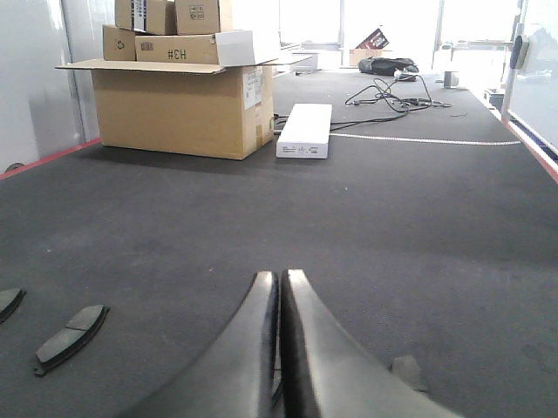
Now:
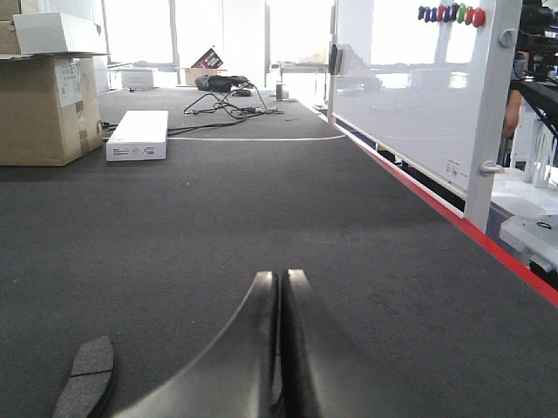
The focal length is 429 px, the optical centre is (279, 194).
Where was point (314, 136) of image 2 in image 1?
[483, 139]
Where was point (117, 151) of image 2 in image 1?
[285, 148]
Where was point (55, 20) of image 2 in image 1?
[248, 37]
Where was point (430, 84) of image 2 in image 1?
out of view
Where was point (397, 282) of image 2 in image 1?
[557, 337]
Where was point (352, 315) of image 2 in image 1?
[502, 365]
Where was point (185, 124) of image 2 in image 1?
[346, 118]
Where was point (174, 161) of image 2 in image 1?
[335, 161]
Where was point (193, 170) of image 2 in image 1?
[351, 173]
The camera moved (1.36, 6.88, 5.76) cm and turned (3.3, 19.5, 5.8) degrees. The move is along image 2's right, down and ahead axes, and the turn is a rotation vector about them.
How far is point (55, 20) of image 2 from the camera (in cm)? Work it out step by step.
Same point in image 1: (248, 37)
Lens distortion: small
Corrected for the turn = (248, 37) rotated by (-3.3, -19.5, -5.8) degrees = (77, 63)
Disparity in y = 63 - 20 = 43 px
Pixels from centre = 63 - 194 = -131 px
Depth = (focal length · move down - pixels from centre · move ahead) / disparity = (429 · 6.88 - (-131) · 5.76) / 43 = (2951.52 - (-754.56)) / 43 = 3706.08 / 43 = 86.2 cm
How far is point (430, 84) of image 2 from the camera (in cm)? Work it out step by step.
Same point in image 1: out of view, so can't triangulate
Depth by eye ≈ 90.3 cm
